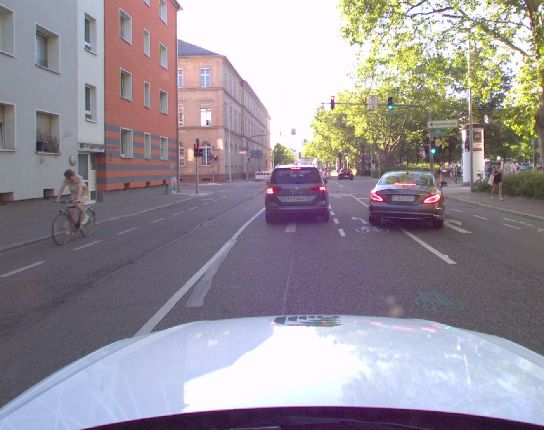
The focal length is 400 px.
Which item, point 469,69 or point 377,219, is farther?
point 469,69

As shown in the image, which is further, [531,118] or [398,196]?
[531,118]

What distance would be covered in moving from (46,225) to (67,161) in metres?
3.73

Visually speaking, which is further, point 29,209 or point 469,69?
point 469,69

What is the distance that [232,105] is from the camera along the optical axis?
4796 centimetres

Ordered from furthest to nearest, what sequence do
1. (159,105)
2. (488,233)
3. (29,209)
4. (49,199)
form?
(159,105), (49,199), (29,209), (488,233)

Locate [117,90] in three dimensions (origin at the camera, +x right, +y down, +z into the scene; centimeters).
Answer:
(-695, -563, 1815)

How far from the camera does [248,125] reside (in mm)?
59158

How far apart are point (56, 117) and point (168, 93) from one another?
1130cm

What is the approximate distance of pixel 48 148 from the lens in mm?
13681

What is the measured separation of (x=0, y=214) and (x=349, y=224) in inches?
388

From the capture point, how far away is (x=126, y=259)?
24.8ft

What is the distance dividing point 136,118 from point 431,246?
668 inches

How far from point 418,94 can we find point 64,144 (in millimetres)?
37133

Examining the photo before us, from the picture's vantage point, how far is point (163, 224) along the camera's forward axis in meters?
12.0

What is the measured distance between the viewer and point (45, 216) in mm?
13888

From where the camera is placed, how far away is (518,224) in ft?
33.6

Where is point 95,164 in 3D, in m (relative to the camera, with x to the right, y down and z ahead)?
(-7.43, -2.18, 17.44)

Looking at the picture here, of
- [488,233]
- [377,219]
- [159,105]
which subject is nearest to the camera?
[488,233]

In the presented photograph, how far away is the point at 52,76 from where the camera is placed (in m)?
13.6

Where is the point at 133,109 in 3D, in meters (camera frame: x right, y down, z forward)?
(-6.77, -5.23, 19.86)

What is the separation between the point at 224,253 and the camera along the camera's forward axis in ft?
24.8

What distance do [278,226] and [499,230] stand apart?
17.6 feet
